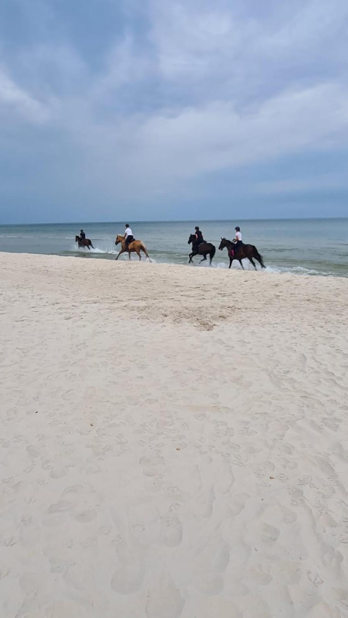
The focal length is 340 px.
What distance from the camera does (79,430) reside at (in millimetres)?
3784

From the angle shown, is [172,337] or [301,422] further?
[172,337]

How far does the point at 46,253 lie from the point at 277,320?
27.1m

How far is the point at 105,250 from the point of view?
3323 cm

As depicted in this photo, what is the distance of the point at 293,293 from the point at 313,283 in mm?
1822

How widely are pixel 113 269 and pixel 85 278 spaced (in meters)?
2.87

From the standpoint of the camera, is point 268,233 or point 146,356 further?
point 268,233

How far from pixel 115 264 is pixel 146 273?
361 cm

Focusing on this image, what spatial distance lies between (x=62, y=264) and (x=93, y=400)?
48.5 ft

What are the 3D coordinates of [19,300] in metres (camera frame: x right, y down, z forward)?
(-4.27, -0.23, 9.46)

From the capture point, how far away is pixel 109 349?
20.0 ft

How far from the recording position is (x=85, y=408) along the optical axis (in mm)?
4217

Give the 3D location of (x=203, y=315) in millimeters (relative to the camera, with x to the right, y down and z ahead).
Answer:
(712, 159, 8381)

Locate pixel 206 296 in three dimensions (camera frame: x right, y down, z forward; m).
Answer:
(1.01, -0.41, 10.73)

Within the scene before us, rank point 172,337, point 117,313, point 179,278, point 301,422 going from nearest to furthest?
point 301,422 → point 172,337 → point 117,313 → point 179,278

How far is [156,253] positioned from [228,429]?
2571 cm

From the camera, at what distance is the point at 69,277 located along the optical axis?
46.0 ft

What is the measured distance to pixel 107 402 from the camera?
14.3 feet

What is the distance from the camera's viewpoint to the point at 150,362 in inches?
220

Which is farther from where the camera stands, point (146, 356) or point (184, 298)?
point (184, 298)

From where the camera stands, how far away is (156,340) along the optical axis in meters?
6.57

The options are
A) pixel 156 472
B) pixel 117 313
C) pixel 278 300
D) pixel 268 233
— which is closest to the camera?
pixel 156 472

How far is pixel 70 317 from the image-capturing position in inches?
313
